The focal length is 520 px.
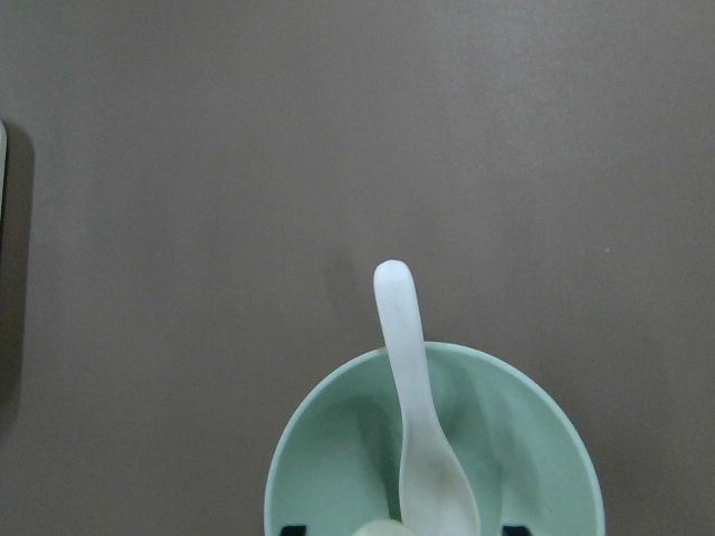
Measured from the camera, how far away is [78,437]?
285 mm

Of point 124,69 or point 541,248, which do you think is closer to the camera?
point 541,248

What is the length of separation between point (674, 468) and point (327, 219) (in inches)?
8.61

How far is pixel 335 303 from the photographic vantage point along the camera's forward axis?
28.9 centimetres

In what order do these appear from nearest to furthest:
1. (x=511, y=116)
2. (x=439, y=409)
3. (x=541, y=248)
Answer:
(x=439, y=409), (x=541, y=248), (x=511, y=116)

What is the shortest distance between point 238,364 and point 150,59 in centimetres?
21.5

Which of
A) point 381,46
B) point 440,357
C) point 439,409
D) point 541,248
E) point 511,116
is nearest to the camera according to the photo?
point 440,357

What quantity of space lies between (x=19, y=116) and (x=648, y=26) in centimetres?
40.8

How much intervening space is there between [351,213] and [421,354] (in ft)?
0.369

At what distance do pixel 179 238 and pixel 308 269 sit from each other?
8.2 cm

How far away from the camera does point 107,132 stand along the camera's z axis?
33.5cm

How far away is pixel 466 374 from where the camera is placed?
0.776 feet

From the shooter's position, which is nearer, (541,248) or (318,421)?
(318,421)

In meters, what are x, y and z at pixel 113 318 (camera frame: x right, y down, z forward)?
(-0.143, 0.031, 0.301)

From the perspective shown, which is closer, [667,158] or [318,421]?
[318,421]

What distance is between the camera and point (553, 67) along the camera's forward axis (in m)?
0.312

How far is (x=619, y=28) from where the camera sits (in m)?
0.314

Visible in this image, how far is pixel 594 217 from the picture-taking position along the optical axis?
0.286 metres

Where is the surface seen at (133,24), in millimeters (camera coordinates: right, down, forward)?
(-156, -168, 356)

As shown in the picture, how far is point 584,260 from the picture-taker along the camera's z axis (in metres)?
0.280

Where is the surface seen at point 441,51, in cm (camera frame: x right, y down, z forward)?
(5.2, -13.4, 32.4)

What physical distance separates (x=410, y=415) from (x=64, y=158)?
27.4 centimetres

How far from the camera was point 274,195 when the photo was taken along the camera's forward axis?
0.310 metres
